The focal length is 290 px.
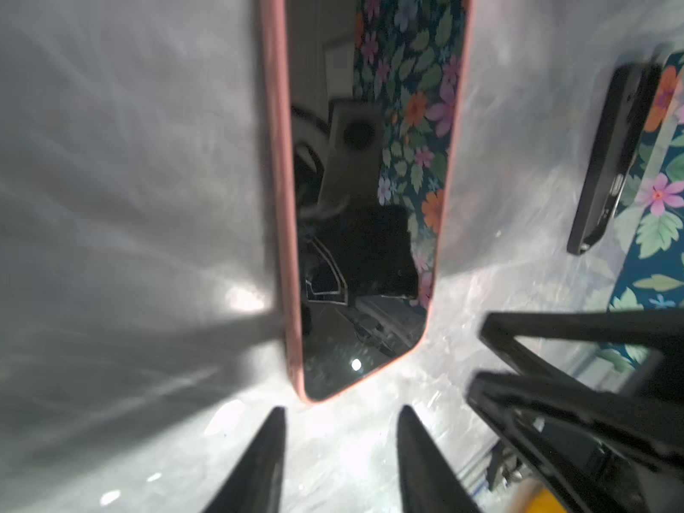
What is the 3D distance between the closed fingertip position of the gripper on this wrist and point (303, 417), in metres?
0.041

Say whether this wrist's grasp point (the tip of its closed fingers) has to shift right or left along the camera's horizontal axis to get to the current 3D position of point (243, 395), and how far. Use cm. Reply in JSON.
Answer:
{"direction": "left", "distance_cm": 3.6}

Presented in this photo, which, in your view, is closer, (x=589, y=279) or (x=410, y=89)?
(x=410, y=89)

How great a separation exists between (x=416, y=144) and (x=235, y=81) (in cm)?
6.5

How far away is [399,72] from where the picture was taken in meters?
0.096

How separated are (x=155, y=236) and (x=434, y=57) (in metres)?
0.104

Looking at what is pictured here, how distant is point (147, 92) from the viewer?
65mm

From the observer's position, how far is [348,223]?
100 millimetres

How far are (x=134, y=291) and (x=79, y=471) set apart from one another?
0.171 feet

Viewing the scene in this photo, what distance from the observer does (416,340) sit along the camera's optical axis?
14.3 cm

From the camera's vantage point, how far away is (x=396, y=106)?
99 mm

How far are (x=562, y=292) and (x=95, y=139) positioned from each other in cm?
39.4

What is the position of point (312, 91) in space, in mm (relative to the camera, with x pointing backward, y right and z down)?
(-81, -8, -43)

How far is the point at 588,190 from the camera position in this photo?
0.249 m

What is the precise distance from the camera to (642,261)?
49.8 centimetres

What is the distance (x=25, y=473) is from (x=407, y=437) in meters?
0.102

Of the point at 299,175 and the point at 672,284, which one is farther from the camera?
the point at 672,284

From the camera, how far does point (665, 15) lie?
244 mm

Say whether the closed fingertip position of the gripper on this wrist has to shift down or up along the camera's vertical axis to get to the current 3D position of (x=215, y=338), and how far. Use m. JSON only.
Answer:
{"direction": "up", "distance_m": 0.027}

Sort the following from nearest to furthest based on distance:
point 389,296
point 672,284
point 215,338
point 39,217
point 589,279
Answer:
point 39,217, point 215,338, point 389,296, point 589,279, point 672,284

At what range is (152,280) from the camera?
0.252 feet

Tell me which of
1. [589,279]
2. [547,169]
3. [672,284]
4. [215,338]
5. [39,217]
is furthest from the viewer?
[672,284]

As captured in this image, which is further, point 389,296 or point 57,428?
point 389,296

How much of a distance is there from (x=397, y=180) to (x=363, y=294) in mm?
43

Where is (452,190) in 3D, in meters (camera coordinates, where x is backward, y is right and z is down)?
(-0.142, 0.055, -0.031)

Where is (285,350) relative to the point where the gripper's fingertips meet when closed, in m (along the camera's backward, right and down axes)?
(-0.016, -0.022, -0.018)

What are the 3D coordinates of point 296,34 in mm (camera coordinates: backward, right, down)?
(-75, -12, -54)
